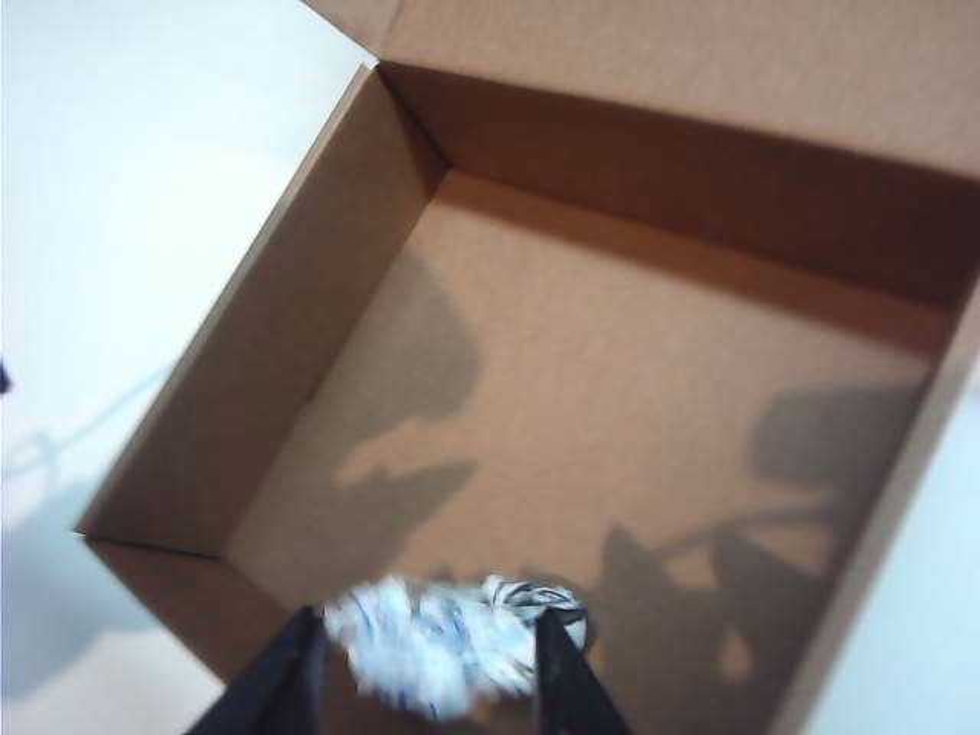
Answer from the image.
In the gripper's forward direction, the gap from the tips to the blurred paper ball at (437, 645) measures 0.07 m.
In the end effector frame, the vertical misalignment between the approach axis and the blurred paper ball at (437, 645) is 0.09 m down.
